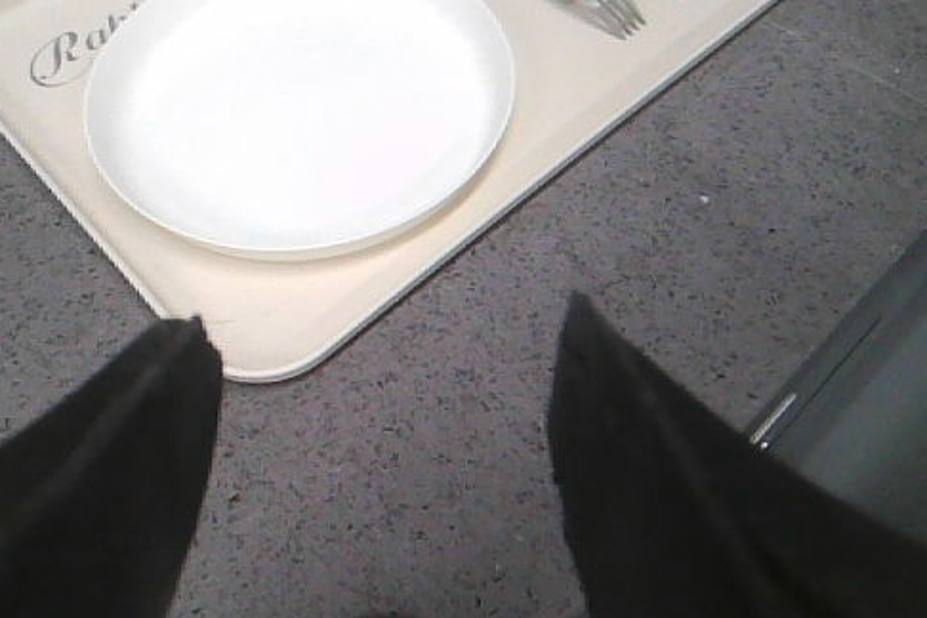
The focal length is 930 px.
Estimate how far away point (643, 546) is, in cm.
9.0
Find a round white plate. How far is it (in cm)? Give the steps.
Location: (300, 98)
Endpoints: (86, 101), (512, 101)
Span in the image = 512 − 86 = 426 px
Actual span ≈ 18.1 cm
Distance from the camera = focal length × actual span / span in the image = 930 × 18.1 / 426 = 39.5 cm
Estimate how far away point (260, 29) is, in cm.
44.5
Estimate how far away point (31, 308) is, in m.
0.359
